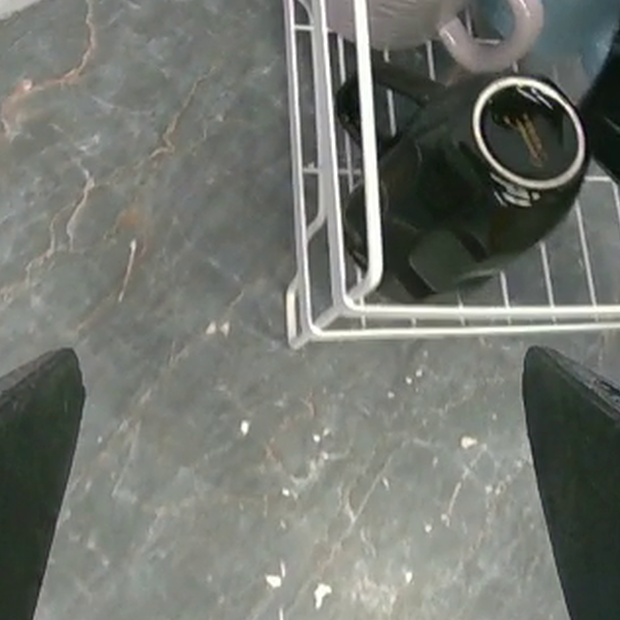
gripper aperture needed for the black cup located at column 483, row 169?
3.3 in

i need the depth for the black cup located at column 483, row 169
11.3 in

